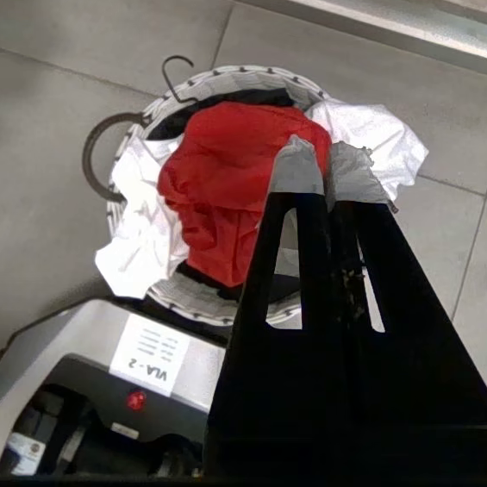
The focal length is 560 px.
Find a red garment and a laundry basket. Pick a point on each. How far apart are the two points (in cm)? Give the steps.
Red garment: at (215, 175), depth ≈ 68.6 cm
Laundry basket: at (188, 297), depth ≈ 79.5 cm
Offset in the image plane ≈ 18.0 cm
Depth offset = 79.5 - 68.6 = 10.9 cm
Distance = √(offset in the image plane² + depth offset²) = √(18.0² + 10.9²) = 21.0 cm
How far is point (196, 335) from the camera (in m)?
0.829
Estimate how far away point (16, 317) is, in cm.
109.8
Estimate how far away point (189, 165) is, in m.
0.703
